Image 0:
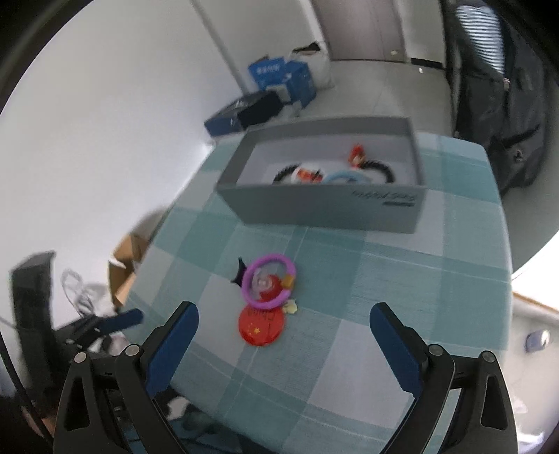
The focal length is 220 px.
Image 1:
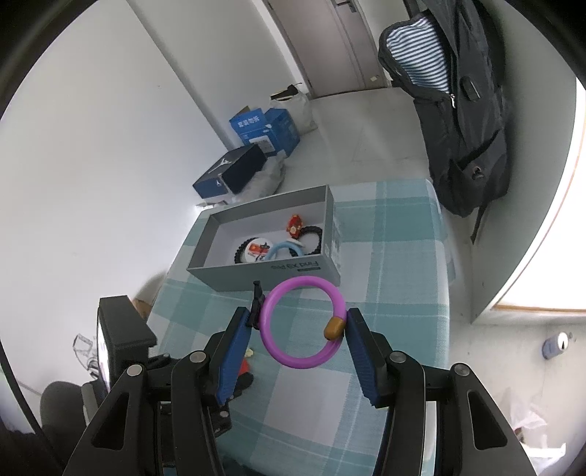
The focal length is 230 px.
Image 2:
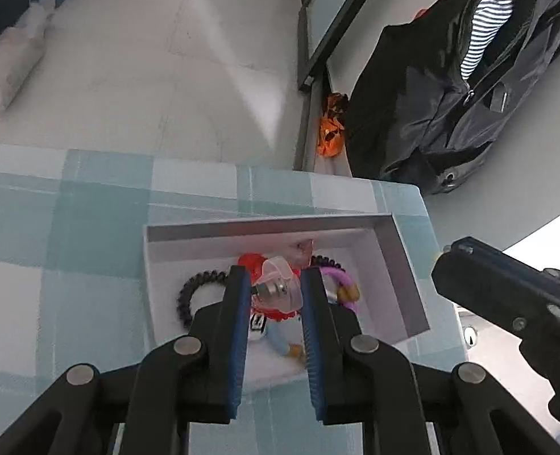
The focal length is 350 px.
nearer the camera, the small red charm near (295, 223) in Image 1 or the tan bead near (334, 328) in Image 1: the tan bead
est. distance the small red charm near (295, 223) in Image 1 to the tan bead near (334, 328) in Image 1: 20 cm
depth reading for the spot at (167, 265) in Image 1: 102 cm
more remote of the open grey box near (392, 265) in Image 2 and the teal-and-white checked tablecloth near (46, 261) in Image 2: the open grey box
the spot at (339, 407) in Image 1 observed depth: 17 cm
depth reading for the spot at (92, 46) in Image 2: 84 cm
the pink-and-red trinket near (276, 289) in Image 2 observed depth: 13 cm
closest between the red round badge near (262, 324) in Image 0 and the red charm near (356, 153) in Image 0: the red round badge
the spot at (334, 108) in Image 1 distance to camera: 168 cm
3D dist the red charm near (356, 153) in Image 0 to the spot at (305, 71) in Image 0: 131 cm
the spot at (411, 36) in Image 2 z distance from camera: 45 cm
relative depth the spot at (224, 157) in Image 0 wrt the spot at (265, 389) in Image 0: 18 cm
